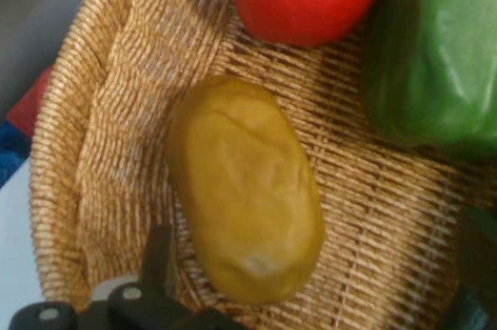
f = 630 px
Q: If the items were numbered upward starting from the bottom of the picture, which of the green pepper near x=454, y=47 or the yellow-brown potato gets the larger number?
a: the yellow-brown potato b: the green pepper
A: b
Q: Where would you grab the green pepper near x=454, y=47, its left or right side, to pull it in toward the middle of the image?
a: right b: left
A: b
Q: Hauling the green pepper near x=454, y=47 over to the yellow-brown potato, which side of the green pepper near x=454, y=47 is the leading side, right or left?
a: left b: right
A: a
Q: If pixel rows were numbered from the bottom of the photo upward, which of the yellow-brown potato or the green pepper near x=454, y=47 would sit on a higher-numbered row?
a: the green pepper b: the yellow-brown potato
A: a
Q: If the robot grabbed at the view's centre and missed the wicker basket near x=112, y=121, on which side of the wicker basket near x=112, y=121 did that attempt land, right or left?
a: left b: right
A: b
